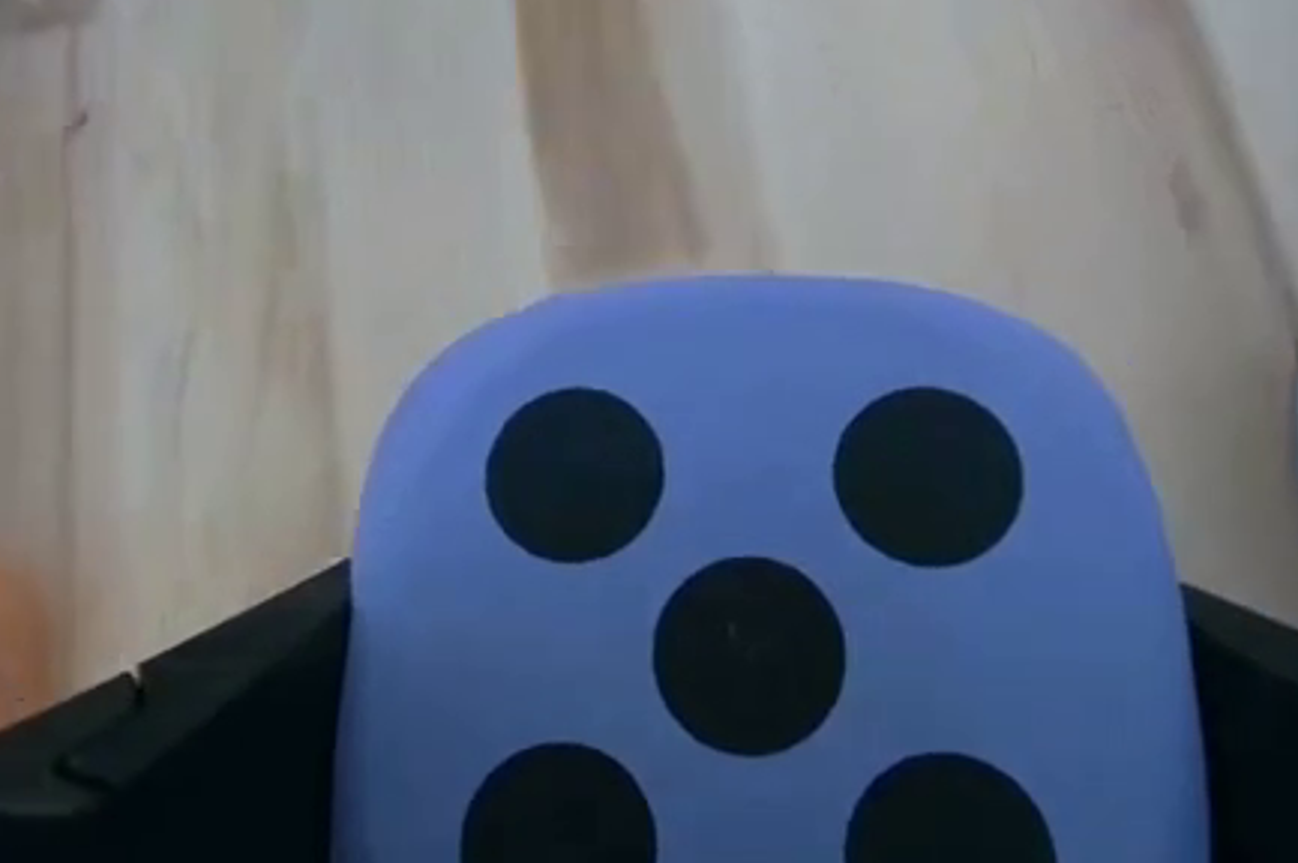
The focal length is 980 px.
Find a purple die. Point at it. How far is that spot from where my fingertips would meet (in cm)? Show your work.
Where the fingertips would meet: at (745, 595), depth ≈ 10.9 cm
Purple die: at (771, 693), depth ≈ 8.0 cm
Forward = object depth − fingertip depth = 8.0 − 10.9 = -2.9 cm
Right of the fingertips ≈ -0.1 cm
Down from the fingertips ≈ 0.3 cm
Straight-line distance = √(forward² + right² + down²) = √((-2.9)² + (-0.1)² + 0.3²) = 2.9 cm
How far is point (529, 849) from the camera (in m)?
0.079
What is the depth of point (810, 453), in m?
0.085
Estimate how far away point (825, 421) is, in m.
0.085
